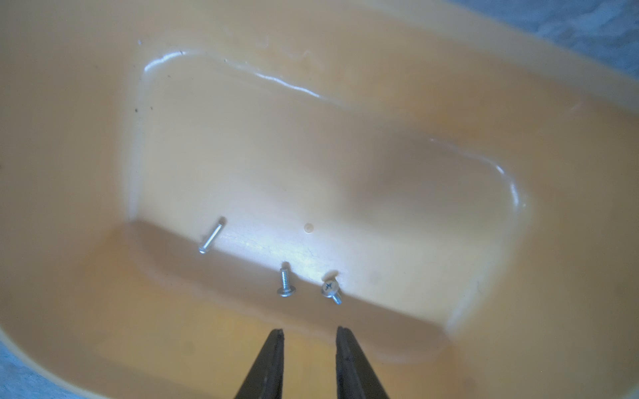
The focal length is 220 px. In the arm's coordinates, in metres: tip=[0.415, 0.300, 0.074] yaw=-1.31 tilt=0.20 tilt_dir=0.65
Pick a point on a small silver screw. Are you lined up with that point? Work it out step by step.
Small silver screw: pixel (287, 290)
Going straight down, the gripper lands at: (317, 270)
Offset right in the picture ≈ -0.019 m
Offset up in the picture ≈ -0.014 m
Picture right, in the arm's axes = (cos(yaw), sin(yaw)) = (cos(-1.31), sin(-1.31)) = (0.258, -0.966)
Picture up, in the arm's axes = (-sin(yaw), cos(yaw)) = (0.966, 0.258)
Move = offset right × picture right + offset up × picture up = -0.019 × (0.258, -0.966) + (-0.014) × (0.966, 0.258) = (-0.018, 0.015) m
Target = tip + move = (0.415, 0.300) + (-0.018, 0.015) = (0.397, 0.315) m
Length of the move = √((-0.018)² + 0.015²) = 0.023 m
Lined up (within 0.02 m)? 0.023 ≥ 0.02, so no
